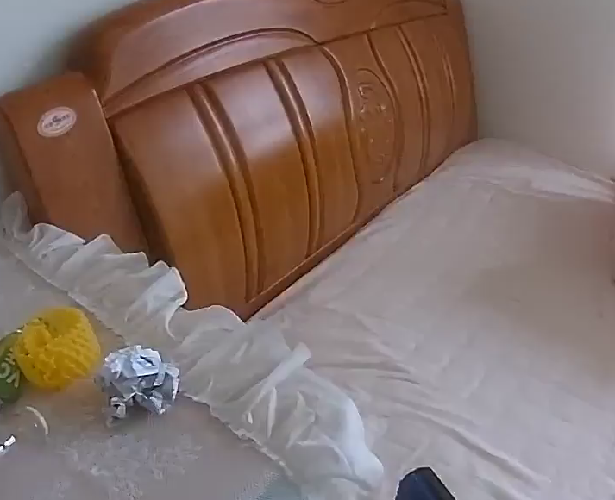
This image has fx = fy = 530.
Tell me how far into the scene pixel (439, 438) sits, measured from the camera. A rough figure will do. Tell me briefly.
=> Pixel (439, 438) appears at a camera distance of 76 centimeters.
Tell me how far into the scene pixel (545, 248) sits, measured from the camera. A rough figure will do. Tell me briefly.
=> Pixel (545, 248) sits 121 centimeters from the camera.
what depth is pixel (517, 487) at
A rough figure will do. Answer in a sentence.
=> Relative to the camera, pixel (517, 487) sits at a depth of 69 centimeters.
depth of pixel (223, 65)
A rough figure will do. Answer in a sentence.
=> Seen from the camera, pixel (223, 65) lies at a depth of 86 centimeters.
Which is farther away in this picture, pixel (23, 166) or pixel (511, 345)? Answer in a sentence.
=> When pixel (23, 166) and pixel (511, 345) are compared by camera distance, the farther is pixel (511, 345).
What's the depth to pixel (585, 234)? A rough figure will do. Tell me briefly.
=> The depth at pixel (585, 234) is 127 centimeters.
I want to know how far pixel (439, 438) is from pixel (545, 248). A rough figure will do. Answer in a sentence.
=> Taking depth into account, pixel (439, 438) and pixel (545, 248) are 65 centimeters apart.
